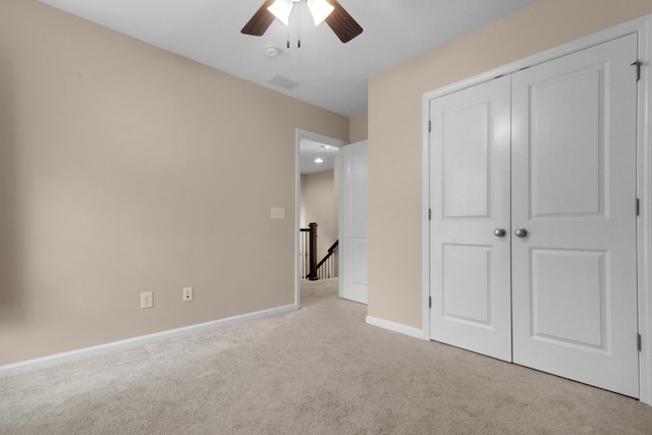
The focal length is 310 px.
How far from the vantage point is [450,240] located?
8.39 feet

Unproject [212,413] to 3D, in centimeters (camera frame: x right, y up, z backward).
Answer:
(-59, -102, -162)

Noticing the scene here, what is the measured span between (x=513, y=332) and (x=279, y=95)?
323cm

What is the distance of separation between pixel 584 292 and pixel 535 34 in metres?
1.75

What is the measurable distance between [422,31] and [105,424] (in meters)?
3.23

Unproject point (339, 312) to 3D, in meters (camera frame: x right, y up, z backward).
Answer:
(0.16, -1.09, -3.59)

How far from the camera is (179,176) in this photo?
9.27 ft

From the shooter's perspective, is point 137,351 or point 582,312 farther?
point 137,351

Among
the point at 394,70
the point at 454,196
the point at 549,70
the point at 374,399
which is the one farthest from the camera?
the point at 394,70

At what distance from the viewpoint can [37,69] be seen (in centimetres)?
216

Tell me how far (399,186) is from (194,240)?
6.54 feet

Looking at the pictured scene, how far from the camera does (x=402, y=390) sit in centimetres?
184

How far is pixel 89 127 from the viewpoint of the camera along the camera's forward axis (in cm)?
235

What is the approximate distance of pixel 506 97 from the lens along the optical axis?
2.27m

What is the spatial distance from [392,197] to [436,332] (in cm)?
126

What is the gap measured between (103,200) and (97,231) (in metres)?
0.25

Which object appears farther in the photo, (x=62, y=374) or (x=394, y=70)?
(x=394, y=70)

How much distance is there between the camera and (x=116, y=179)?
2.47 metres

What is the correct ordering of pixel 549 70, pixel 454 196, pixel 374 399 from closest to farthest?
pixel 374 399, pixel 549 70, pixel 454 196

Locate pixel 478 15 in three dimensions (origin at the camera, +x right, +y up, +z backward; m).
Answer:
(1.11, 1.47, -2.27)

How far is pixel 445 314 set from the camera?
258 cm

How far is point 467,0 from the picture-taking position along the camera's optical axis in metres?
2.12

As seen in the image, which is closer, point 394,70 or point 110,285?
point 110,285
